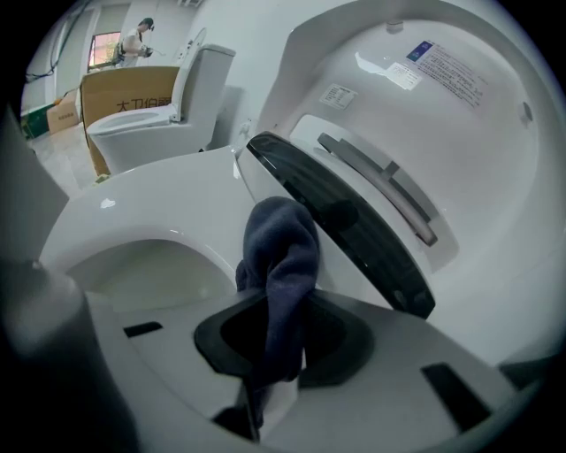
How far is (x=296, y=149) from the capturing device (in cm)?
14.9

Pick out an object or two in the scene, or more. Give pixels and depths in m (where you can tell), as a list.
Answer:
- black strip [355, 230]: 0.110 m
- toilet seat [149, 217]
- cloth [279, 252]: 0.105 m
- raised lid [443, 123]

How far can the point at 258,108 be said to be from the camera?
421 millimetres

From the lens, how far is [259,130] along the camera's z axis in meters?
0.208

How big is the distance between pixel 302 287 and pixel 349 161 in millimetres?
225

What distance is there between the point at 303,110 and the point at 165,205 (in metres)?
0.247

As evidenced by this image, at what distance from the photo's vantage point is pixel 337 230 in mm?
112

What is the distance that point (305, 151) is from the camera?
0.147 metres

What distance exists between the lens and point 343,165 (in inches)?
8.39

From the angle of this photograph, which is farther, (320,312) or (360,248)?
(360,248)

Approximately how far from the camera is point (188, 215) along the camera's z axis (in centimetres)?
12.5

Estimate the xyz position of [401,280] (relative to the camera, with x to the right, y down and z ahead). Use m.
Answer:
(0.103, 0.052, 0.091)

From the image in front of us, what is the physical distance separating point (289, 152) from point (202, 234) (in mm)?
133

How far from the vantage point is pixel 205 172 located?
0.151 meters

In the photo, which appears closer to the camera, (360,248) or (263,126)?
(360,248)

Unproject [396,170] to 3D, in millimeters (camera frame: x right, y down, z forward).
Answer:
(184, -87, 175)

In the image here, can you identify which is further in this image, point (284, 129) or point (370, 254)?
point (284, 129)

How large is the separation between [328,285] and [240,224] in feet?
0.341
